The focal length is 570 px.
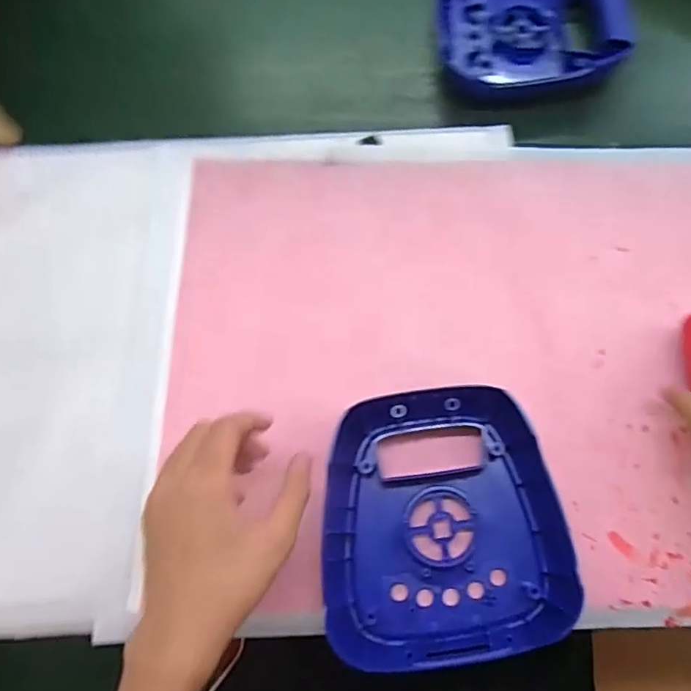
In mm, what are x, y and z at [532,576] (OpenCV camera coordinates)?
(134, 165, 382)

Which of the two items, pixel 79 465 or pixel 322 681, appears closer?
pixel 79 465

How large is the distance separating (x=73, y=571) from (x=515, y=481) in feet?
1.07

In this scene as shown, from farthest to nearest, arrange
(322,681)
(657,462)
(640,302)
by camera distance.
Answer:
1. (322,681)
2. (640,302)
3. (657,462)

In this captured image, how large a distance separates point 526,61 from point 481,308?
0.26 m

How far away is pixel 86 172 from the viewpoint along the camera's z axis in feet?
1.73

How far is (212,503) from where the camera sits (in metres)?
0.32

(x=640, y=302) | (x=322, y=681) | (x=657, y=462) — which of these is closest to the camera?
(x=657, y=462)

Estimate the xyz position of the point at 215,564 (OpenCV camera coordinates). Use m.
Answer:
(-0.067, 0.116, 0.305)

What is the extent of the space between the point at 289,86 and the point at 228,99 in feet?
0.40

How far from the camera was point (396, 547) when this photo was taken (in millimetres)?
399

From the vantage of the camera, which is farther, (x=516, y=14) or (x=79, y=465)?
(x=516, y=14)

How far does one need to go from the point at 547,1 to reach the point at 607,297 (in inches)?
12.59

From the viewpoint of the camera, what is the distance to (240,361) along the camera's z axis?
0.49m

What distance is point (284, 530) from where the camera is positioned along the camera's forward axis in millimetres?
322

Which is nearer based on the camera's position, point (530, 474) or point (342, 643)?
point (342, 643)

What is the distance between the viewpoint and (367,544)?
0.40 metres

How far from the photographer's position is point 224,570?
30.5 cm

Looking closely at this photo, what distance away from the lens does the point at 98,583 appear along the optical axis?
16.54 inches

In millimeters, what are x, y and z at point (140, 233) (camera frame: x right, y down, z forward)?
(-167, -92, 504)

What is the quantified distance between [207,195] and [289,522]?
0.30m

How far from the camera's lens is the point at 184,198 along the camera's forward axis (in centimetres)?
51.1

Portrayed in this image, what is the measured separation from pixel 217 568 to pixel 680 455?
338 mm
